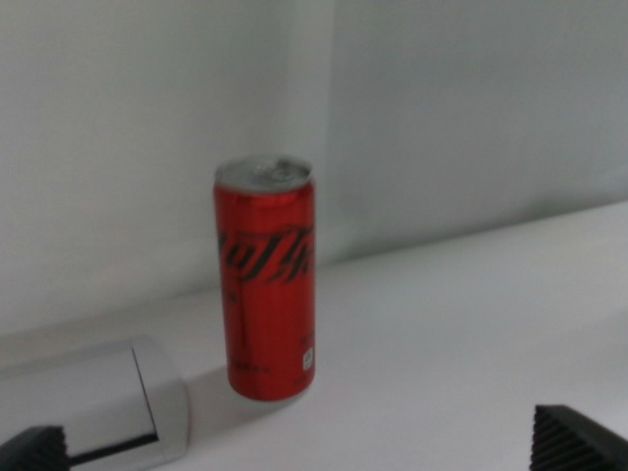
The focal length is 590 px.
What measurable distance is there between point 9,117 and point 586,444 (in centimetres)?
35.8

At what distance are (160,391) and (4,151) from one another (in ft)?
0.570

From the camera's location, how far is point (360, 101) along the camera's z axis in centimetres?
44.4

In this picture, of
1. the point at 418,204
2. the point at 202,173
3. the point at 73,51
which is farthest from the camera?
the point at 418,204

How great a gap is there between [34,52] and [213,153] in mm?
124

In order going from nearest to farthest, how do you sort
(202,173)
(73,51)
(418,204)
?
(73,51) < (202,173) < (418,204)

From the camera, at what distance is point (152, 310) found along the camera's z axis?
43.9 cm

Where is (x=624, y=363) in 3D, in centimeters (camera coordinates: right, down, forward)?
(19.6, 8.1, 37.2)

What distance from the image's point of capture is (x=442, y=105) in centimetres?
48.5

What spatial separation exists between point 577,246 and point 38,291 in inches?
16.35

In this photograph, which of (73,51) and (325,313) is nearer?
(73,51)

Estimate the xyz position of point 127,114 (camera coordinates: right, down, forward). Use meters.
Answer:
(-0.118, -0.077, 0.380)

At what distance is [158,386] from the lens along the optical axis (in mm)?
372

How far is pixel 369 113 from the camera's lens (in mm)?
454

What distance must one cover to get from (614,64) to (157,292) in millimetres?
457

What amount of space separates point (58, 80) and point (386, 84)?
22.7 centimetres

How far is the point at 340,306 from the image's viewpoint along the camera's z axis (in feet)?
1.416

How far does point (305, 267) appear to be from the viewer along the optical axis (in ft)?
1.040

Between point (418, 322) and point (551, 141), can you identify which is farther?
point (551, 141)

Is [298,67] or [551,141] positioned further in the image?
[551,141]

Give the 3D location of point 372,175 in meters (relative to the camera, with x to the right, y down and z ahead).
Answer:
(0.048, -0.049, 0.489)

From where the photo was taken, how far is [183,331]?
417mm

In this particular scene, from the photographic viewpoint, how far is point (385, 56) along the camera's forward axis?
43.5cm
